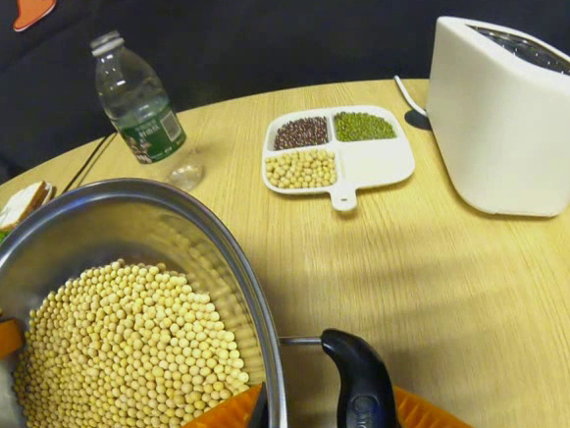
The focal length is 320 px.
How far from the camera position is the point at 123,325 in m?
0.193

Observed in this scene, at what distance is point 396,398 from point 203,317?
0.133 metres

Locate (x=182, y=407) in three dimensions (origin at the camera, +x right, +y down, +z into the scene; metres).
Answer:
(-0.067, 0.131, 0.150)

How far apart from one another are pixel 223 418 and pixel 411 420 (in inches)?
2.86

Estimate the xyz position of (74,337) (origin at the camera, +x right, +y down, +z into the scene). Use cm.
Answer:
(-17.3, 10.2, 18.9)

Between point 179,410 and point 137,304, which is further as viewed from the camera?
point 137,304

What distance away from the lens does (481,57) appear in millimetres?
159

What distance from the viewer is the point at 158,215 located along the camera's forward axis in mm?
183

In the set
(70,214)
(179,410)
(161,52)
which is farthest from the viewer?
(161,52)

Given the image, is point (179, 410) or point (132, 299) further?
point (132, 299)

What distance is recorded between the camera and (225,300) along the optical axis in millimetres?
181

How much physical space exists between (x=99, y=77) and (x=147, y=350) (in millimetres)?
251

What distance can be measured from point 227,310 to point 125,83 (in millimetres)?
230

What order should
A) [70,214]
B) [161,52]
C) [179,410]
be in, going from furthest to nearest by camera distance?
[161,52] → [70,214] → [179,410]

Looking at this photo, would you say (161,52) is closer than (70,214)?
No

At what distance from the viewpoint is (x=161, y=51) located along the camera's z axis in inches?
18.88

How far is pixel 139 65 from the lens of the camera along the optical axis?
234mm

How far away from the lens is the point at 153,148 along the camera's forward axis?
11.31 inches

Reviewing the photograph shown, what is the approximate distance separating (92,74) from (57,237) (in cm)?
49.2

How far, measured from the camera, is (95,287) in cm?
22.0

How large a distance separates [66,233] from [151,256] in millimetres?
79

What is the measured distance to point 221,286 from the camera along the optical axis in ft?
0.591

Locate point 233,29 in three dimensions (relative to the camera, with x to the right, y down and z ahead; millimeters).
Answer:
(-100, -373, 460)
